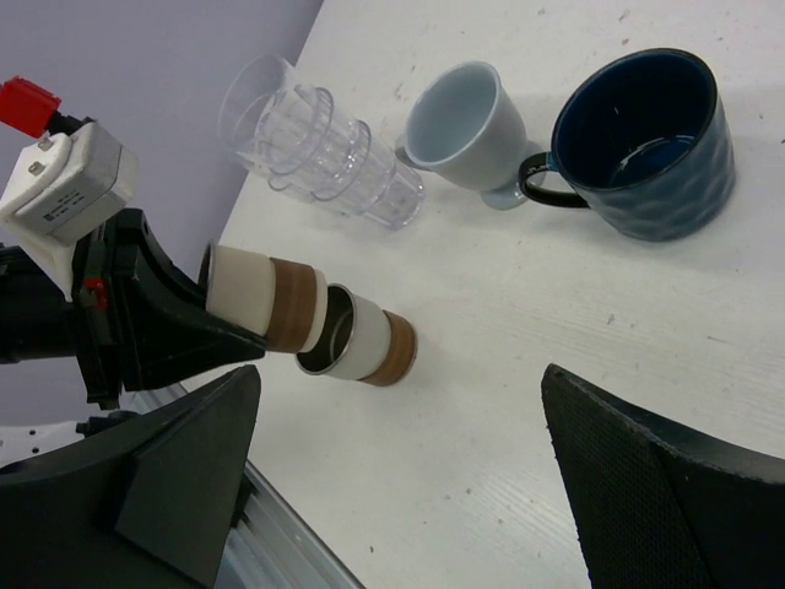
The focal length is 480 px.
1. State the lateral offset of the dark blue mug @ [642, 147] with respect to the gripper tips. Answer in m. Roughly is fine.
0.17 m to the right.
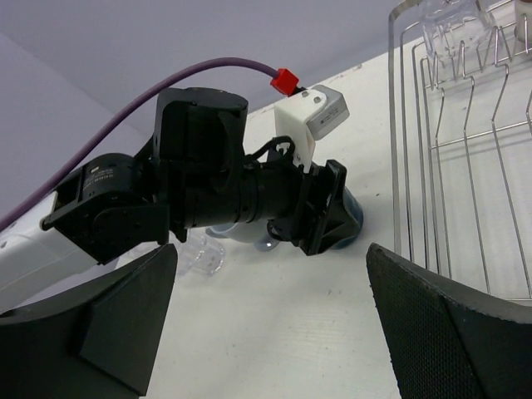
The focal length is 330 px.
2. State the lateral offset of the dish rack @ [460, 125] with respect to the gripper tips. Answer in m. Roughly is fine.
0.24 m to the right.
